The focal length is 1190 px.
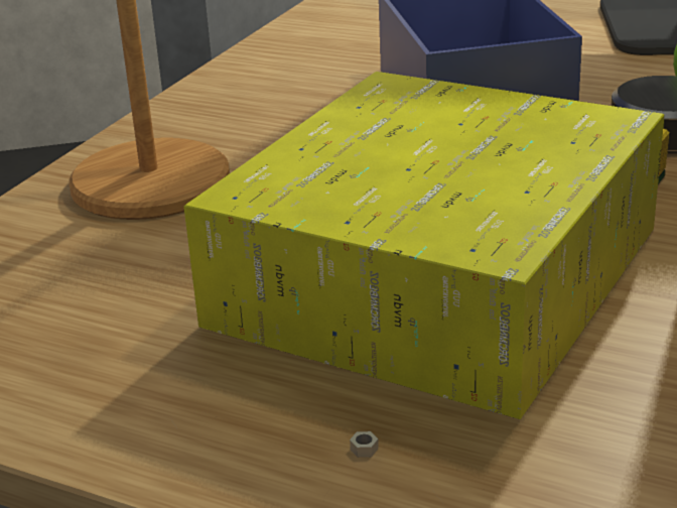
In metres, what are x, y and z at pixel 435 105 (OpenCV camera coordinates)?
(0.066, -0.101, 0.810)

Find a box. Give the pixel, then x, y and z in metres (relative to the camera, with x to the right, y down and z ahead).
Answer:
(430, 235), at (0.050, -0.010, 0.648)

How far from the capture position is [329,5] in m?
1.30

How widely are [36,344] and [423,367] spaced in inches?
9.60

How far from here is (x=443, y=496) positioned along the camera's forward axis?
590 millimetres

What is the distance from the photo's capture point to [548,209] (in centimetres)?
66.8

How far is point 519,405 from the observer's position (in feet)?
2.09

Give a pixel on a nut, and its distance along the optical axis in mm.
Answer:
[364, 443], 628 mm

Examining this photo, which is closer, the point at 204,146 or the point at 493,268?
the point at 493,268

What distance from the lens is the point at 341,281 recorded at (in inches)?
25.98

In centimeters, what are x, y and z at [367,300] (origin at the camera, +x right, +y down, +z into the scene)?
(1.6, 2.6, 65.7)

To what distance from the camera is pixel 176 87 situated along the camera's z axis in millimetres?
1106

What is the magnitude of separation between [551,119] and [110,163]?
351 mm

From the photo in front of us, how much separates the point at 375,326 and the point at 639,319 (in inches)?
6.77

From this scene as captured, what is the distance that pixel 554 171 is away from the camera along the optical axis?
71.0 cm

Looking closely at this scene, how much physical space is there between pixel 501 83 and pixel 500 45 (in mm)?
31

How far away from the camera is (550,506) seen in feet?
1.90
